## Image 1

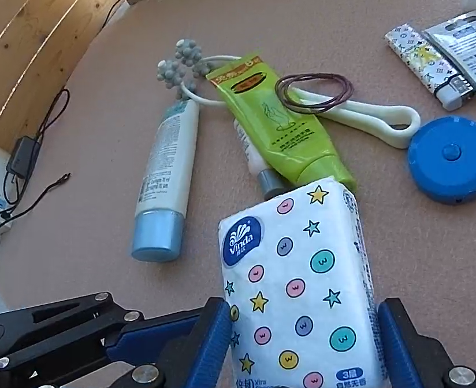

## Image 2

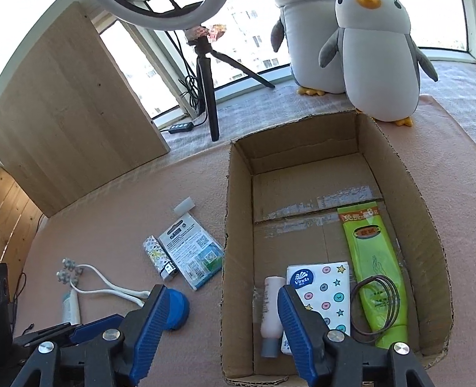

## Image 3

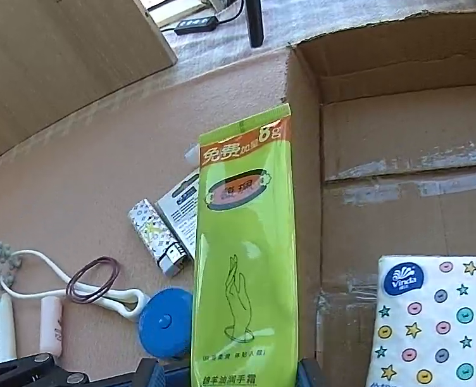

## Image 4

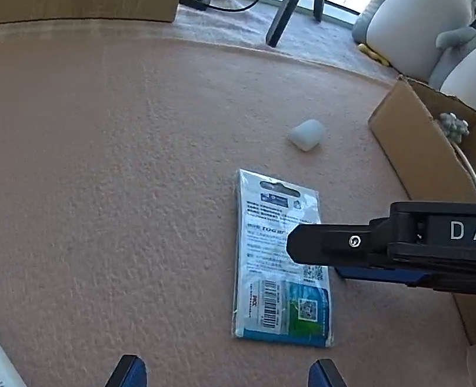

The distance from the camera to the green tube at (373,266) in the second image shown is 17.5 centimetres.
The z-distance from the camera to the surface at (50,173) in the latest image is 19.4 centimetres.
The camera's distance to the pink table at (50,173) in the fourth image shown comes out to 19.4 centimetres.
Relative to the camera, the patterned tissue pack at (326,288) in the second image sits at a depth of 16.2 centimetres.
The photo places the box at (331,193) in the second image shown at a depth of 25.3 centimetres.
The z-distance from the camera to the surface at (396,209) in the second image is 19.5 centimetres.
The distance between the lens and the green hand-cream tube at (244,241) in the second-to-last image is 13.4 centimetres.
